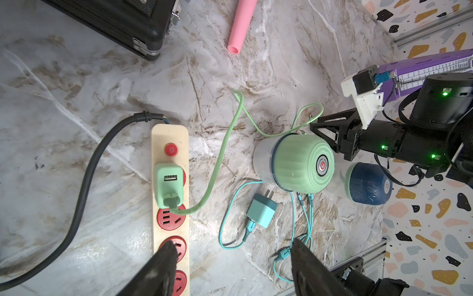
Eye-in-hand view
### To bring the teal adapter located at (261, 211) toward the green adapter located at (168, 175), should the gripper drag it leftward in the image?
yes

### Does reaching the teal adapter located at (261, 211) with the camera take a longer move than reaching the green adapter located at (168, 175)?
yes

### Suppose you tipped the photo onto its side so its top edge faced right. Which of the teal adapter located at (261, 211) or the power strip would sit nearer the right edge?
the power strip

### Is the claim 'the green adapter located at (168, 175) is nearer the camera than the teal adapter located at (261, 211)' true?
yes

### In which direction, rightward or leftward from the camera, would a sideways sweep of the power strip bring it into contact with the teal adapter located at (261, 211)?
rightward

